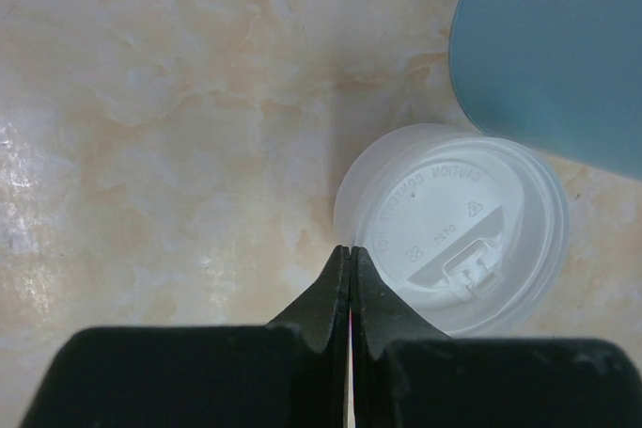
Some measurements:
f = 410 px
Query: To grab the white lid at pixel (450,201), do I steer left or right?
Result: right
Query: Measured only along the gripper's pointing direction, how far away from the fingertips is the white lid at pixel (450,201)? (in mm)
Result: 25 millimetres
